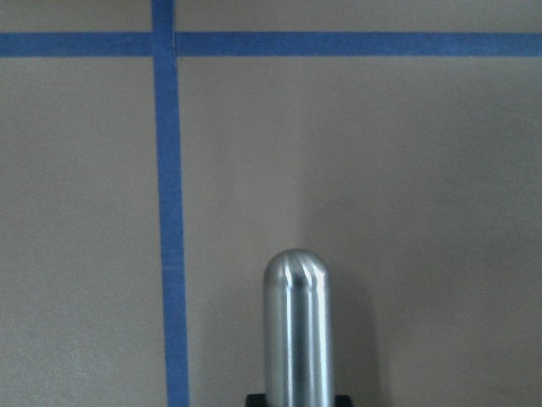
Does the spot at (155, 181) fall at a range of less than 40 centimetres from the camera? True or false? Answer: True.
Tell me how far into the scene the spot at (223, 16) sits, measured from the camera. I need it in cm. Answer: Its depth is about 16.3 centimetres.
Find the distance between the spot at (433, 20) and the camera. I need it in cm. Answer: The spot at (433, 20) sits about 16.6 centimetres away.
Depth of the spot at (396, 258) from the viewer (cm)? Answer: The spot at (396, 258) sits about 17.5 centimetres away.
